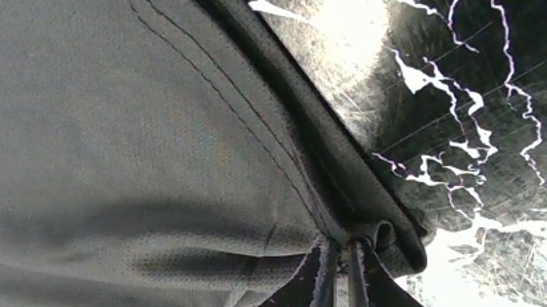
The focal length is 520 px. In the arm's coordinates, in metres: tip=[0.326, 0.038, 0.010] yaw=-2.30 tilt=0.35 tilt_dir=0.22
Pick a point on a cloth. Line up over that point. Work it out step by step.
Cloth: at (76, 97)
Where the gripper would land: (341, 250)
Gap right in the picture ≈ -0.075 m
Gap up in the picture ≈ 0.039 m
Picture right, in the arm's axes = (cos(yaw), sin(yaw)) = (cos(-2.30), sin(-2.30)) = (-0.666, -0.746)
Picture up, in the arm's axes = (-sin(yaw), cos(yaw)) = (0.746, -0.666)
Move = gap right × picture right + gap up × picture up = -0.075 × (-0.666, -0.746) + 0.039 × (0.746, -0.666) = (0.079, 0.030) m
Target = tip + move = (0.326, 0.038) + (0.079, 0.030) = (0.405, 0.068) m
Length of the move = √(0.079² + 0.030²) = 0.085 m
Lined up before the move (within 0.02 m)? 0.085 ≥ 0.02, so no
